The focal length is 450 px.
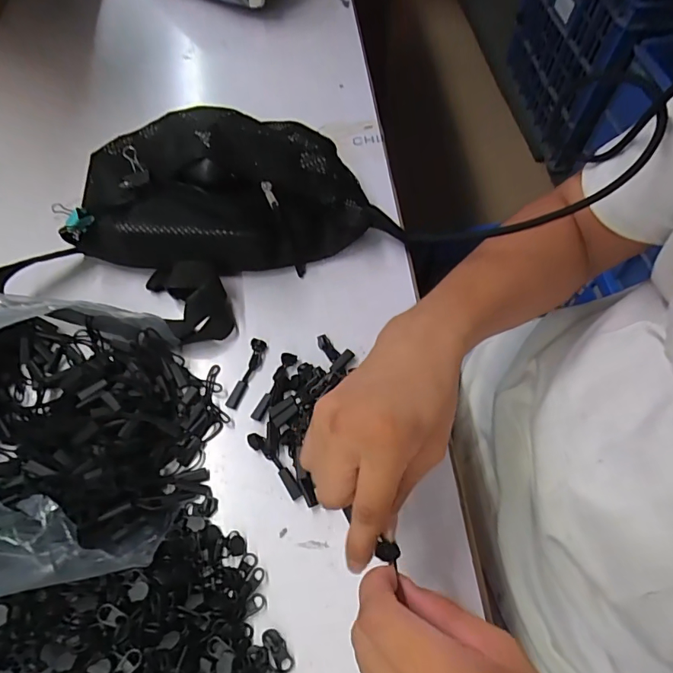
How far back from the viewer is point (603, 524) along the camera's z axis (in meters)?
0.32

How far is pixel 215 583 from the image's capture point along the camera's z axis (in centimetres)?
30.5

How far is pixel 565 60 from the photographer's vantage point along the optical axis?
1.40 metres

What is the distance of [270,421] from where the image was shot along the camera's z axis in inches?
14.03

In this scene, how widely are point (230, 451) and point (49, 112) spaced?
59.5 centimetres

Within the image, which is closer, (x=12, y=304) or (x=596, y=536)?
(x=596, y=536)

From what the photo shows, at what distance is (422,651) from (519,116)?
1910 millimetres

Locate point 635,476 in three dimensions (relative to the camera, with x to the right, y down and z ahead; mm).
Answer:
(200, 94, 309)

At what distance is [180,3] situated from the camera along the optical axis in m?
0.66

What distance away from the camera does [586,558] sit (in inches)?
12.81

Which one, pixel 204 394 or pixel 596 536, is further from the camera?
pixel 204 394

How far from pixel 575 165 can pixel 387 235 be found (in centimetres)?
129.0

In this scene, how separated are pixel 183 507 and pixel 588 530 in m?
0.29

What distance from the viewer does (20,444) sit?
346mm

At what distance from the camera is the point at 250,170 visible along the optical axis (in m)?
0.37

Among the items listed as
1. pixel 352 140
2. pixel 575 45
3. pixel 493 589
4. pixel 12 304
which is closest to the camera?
pixel 12 304

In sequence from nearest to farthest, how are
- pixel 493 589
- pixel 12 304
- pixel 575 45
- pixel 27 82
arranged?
pixel 12 304 → pixel 493 589 → pixel 27 82 → pixel 575 45

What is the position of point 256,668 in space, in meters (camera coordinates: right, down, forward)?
(-0.051, 0.208, 0.282)

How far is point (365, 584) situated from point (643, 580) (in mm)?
216

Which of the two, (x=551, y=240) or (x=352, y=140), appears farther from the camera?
(x=352, y=140)

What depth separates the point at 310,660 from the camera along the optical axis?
0.949 ft

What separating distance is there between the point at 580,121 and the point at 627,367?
1.31 metres

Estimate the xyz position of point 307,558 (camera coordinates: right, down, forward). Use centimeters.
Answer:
(-2.1, 15.7, 31.9)
